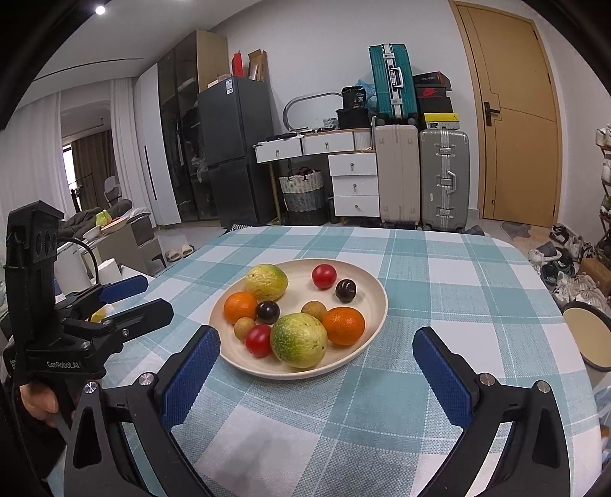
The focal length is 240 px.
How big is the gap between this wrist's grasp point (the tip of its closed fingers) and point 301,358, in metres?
0.071

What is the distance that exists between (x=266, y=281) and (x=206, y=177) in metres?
2.584

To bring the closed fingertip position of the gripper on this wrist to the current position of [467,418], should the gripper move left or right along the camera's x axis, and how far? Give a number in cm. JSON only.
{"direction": "right", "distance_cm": 4.8}

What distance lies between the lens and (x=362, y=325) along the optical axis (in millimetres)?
218

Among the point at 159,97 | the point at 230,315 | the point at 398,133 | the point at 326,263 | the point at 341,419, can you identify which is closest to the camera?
the point at 341,419

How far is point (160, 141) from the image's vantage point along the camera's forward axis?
89.91 inches

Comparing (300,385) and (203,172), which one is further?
(203,172)

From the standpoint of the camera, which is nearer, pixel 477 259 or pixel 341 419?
pixel 341 419

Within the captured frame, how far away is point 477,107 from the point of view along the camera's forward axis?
4.350 ft

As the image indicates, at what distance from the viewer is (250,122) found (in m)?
1.844

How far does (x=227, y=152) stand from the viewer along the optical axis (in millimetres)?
1942

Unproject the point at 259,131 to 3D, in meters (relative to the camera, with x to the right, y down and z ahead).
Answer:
(-0.550, -1.296, 1.972)

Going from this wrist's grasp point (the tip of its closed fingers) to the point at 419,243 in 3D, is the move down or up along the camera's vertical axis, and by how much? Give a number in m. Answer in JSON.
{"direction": "up", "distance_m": 0.077}

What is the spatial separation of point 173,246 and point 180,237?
0.801 feet

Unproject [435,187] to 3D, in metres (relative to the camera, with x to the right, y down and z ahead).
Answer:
(0.864, -0.560, 1.474)

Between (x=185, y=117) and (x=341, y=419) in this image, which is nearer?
(x=341, y=419)

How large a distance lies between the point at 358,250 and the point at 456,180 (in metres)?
1.426

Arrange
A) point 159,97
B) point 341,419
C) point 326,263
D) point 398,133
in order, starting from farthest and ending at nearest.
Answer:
point 159,97, point 398,133, point 326,263, point 341,419

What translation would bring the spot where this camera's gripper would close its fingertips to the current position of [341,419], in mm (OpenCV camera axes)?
(19, 89, 31)

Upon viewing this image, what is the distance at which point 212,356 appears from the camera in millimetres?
96

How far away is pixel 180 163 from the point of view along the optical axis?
2.381 meters

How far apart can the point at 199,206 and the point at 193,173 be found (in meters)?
0.428

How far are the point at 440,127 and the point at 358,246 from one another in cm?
154.8

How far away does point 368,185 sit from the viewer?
171.7 centimetres

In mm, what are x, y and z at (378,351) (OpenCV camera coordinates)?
(62, 88, 219)

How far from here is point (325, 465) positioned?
0.405 feet

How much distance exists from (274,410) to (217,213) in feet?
8.887
